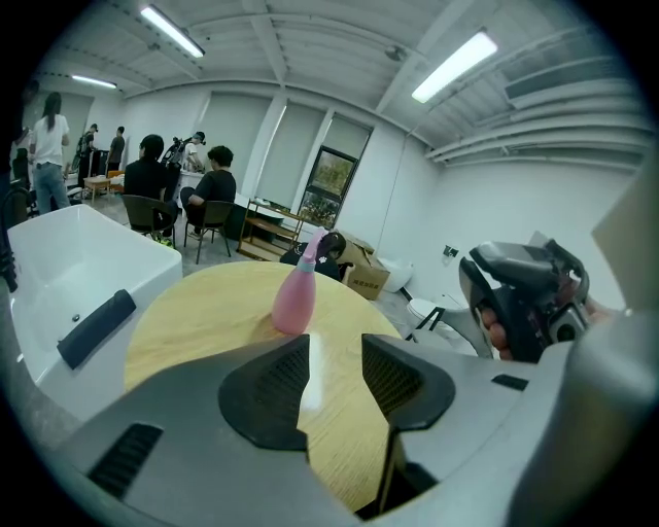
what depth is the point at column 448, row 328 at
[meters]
1.178 m.
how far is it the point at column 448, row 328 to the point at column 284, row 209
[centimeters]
284.0 cm.
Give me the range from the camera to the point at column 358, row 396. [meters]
0.207 m.
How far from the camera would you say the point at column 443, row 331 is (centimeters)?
118.3 cm.
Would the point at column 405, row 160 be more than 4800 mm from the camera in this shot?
No.
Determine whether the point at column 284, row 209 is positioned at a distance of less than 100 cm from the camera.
No.
